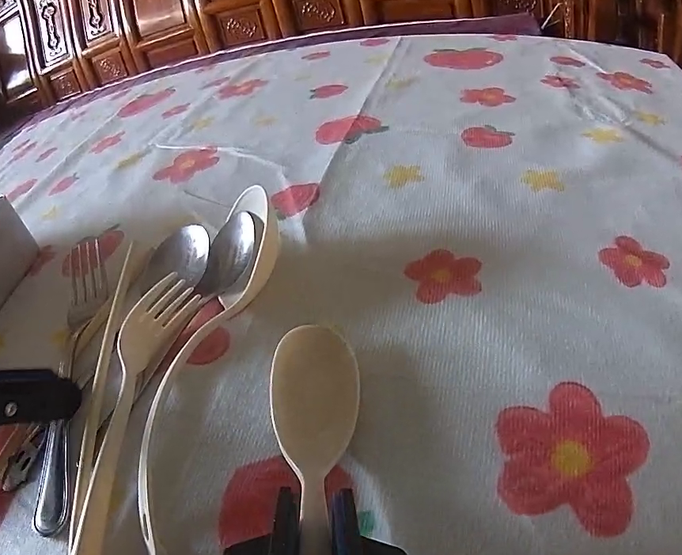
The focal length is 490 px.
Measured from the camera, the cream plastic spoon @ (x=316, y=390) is 16 cm away.
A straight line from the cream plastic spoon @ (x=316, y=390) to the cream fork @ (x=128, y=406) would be 9 cm long.
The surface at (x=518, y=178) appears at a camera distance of 27 cm.
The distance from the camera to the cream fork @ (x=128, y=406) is 19 cm.
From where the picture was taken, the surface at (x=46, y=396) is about 17 cm away.
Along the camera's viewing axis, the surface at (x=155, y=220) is 31 cm out.
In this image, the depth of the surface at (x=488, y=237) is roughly 23 cm.
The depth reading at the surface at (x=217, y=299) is 23 cm.
